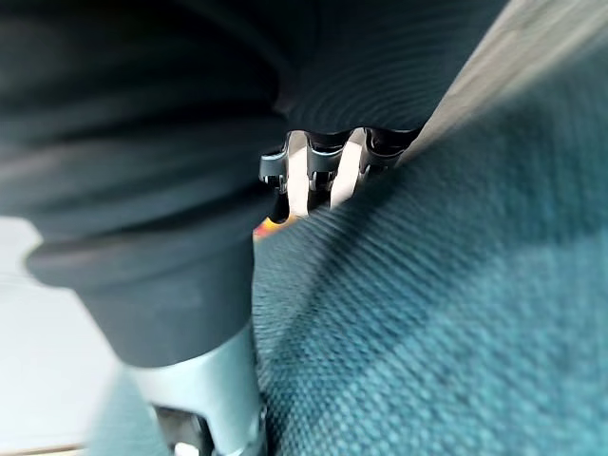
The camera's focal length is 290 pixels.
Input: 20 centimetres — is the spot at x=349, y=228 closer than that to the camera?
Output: Yep
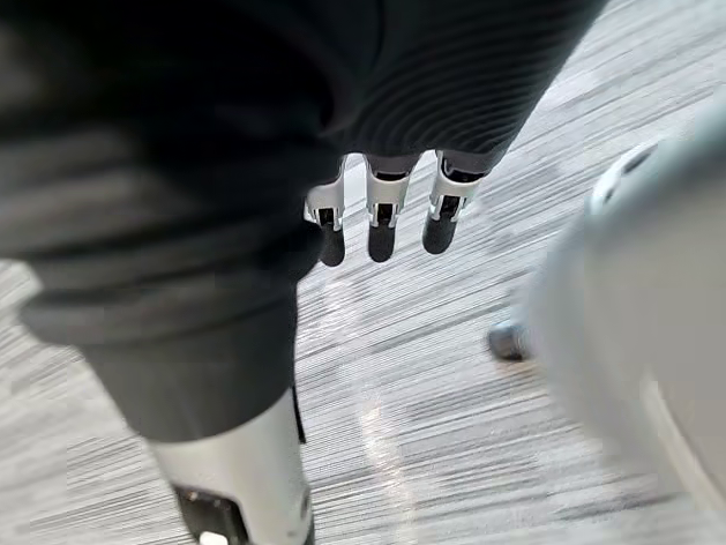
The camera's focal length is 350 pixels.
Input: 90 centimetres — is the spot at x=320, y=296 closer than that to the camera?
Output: Yep
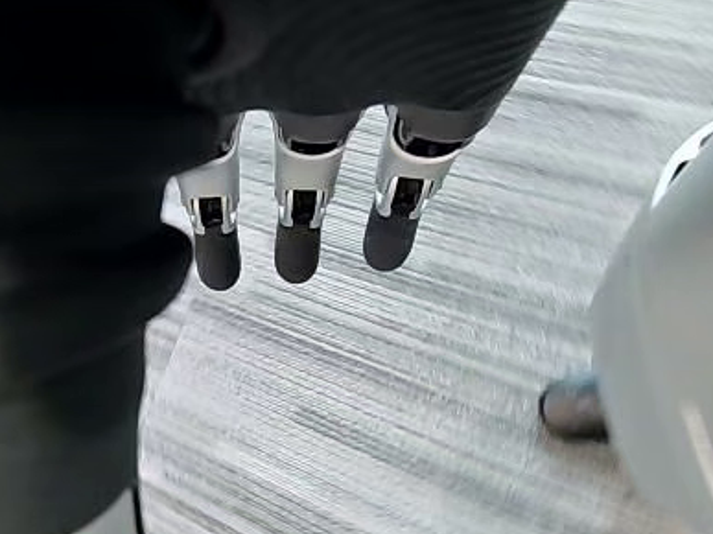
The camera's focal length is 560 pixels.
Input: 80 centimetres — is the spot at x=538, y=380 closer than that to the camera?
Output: Yep
